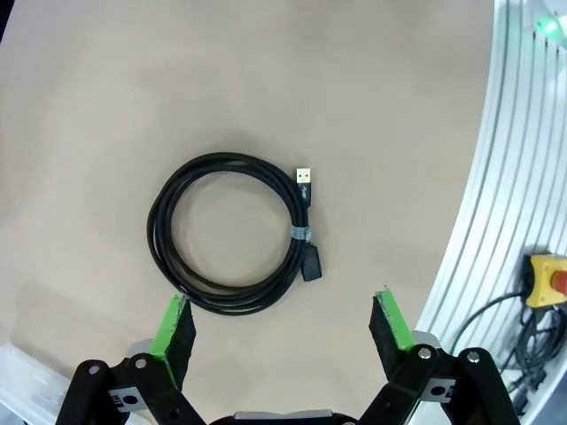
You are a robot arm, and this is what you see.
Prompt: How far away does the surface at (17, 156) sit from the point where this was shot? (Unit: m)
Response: Around 0.295 m

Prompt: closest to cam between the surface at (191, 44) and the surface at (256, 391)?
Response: The surface at (191, 44)

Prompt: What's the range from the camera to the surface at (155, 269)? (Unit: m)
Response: Around 0.306 m

